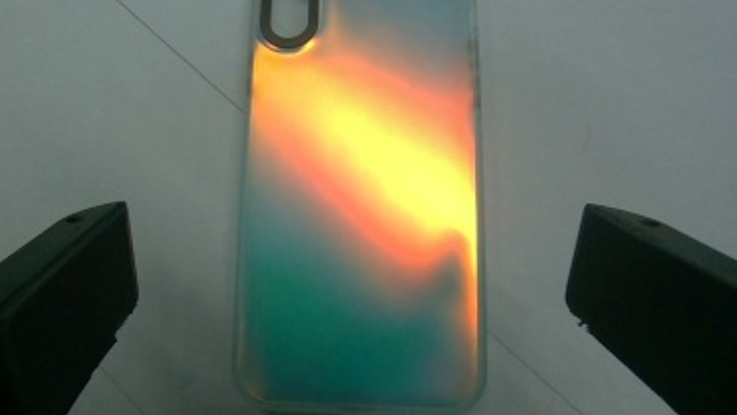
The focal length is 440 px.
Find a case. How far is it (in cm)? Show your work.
Location: (361, 309)
Edge pixels: (244, 183), (478, 183)
Span in pixels = 478 - 244 = 234 px
Real span ≈ 7.7 cm
Depth = focal length · real span / span in pixels = 440 · 7.7 / 234 = 14.5 cm
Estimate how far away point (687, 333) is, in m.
0.063
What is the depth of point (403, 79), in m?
0.150
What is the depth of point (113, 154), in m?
0.151
